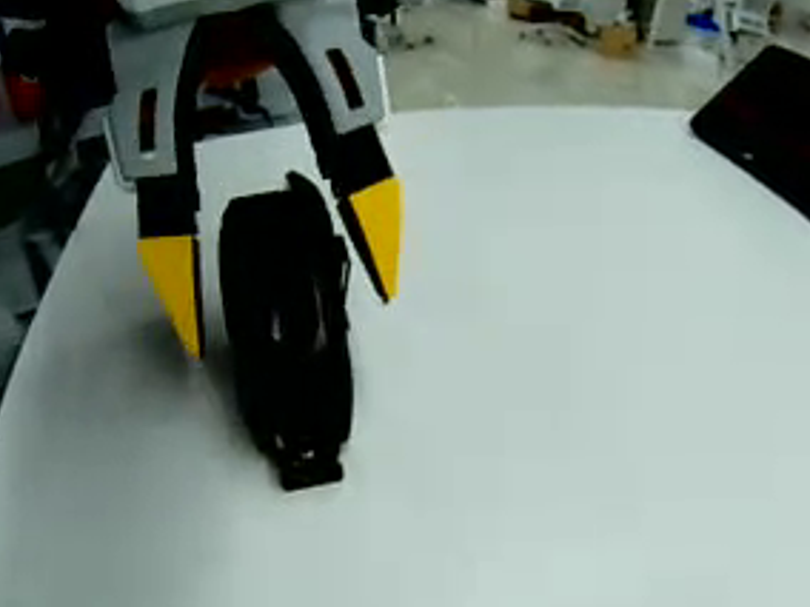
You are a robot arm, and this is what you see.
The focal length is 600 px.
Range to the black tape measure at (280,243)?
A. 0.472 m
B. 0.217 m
B
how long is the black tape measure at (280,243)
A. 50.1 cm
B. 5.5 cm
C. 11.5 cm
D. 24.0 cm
C
